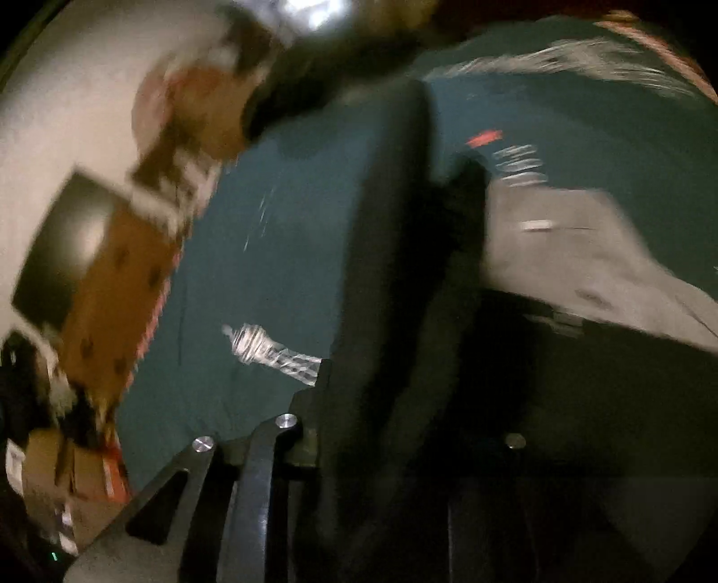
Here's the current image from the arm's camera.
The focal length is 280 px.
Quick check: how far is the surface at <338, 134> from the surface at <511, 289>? Around 42.0 centimetres, point to point.
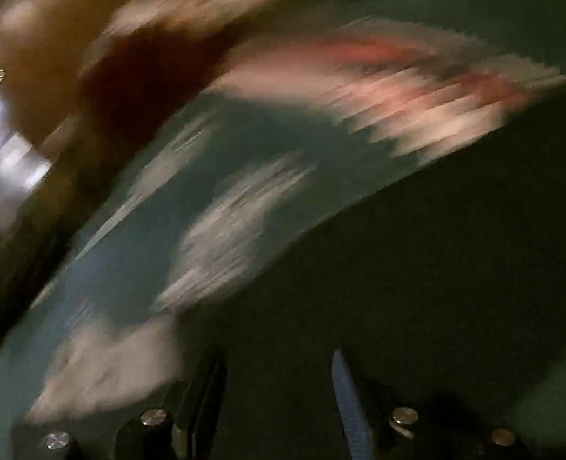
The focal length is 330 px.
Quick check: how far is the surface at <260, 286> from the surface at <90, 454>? Around 18.6 centimetres, point to point.
